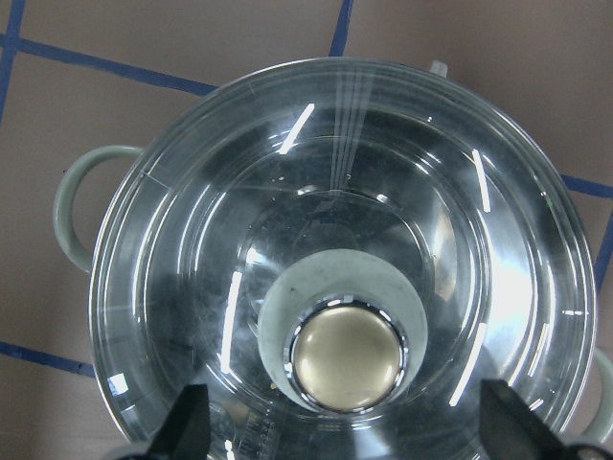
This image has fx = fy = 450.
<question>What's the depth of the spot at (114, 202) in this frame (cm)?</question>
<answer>Its depth is about 20.7 centimeters.</answer>
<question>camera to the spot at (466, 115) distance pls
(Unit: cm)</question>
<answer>I'd say 20.9 centimeters.</answer>
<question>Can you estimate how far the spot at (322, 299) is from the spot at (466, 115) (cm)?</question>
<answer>~11.6 centimeters</answer>
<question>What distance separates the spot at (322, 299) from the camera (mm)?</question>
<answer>About 159 millimeters from the camera.</answer>
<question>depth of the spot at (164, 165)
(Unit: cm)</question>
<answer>21.1 centimeters from the camera.</answer>
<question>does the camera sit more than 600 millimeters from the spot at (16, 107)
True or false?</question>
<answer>false</answer>
